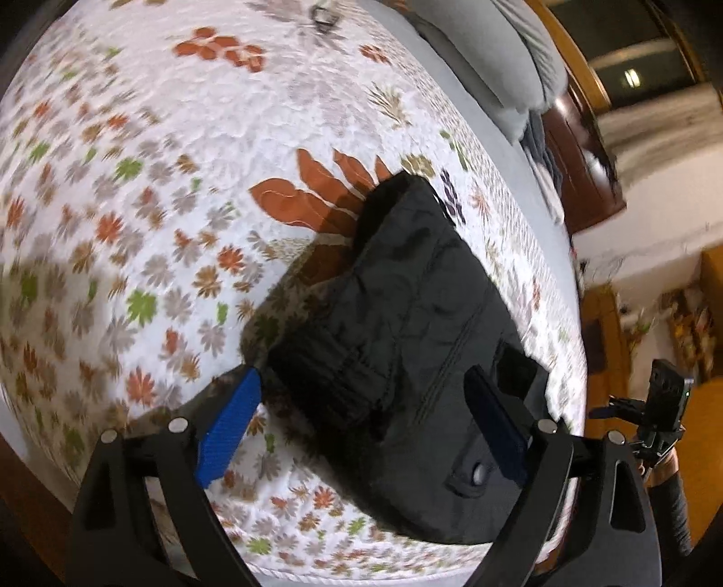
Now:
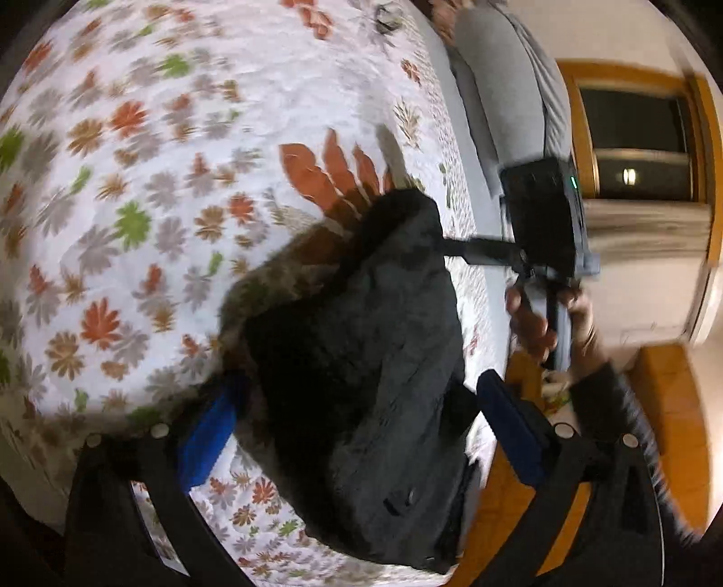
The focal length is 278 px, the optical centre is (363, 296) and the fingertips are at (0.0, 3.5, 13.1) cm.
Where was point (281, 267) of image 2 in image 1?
[285, 296]
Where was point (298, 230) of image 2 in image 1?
[294, 256]
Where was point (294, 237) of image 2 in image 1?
[291, 264]
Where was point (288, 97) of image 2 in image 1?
[243, 142]
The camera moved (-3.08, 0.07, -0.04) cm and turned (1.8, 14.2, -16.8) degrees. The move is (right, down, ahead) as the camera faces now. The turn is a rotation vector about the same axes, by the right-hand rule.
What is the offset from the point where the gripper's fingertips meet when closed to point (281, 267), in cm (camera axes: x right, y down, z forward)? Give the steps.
In image 1: (285, 296)
Lens distortion: small
Without the rotation = (285, 296) rotated by (-1.8, -14.2, 16.8) degrees = (207, 269)
Parallax in x = 207 − 281 = -74 px
Pixels from centre = 207 − 363 = -156 px
Depth = (focal length × move right − pixels from centre × move ahead) / parallax = (278 × (-3.08) − (-156) × (-0.04)) / (-74) = (-856.24 − 6.24) / (-74) = -862.48 / (-74) = 11.7 cm
Right of the camera = (x − centre x) × depth / focal length = (281 − 363) × 11.7 / 278 = -3.5 cm
Down from the camera = (y − centre y) × depth / focal length = (267 − 296) × 11.7 / 278 = -1.2 cm
From the fingertips = (right, down, depth) − fingertips = (-3.5, -1.2, 11.7) − (0.0, 3.5, 13.1) = (-3.5, -4.7, -1.4) cm
Would the fingertips close on that exact spot? no
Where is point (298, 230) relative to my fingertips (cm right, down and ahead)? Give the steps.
In image 1: (294, 256)
Lens distortion: small
Without the rotation = (294, 256) rotated by (-1.8, -14.2, 16.8) degrees = (231, 231)
Parallax in x = 231 − 298 = -67 px
Pixels from centre = 231 − 363 = -132 px
Depth = (focal length × move right − pixels from centre × move ahead) / parallax = (278 × (-3.08) − (-132) × (-0.04)) / (-67) = (-856.24 − 5.28) / (-67) = -861.52 / (-67) = 12.9 cm
Right of the camera ≈ -3.1 cm
Down from the camera ≈ -3.2 cm
From the fingertips = (right, down, depth) − fingertips = (-3.1, -3.2, 12.9) − (0.0, 3.5, 13.1) = (-3.1, -6.7, -0.2) cm
Would the fingertips close on that exact spot? no
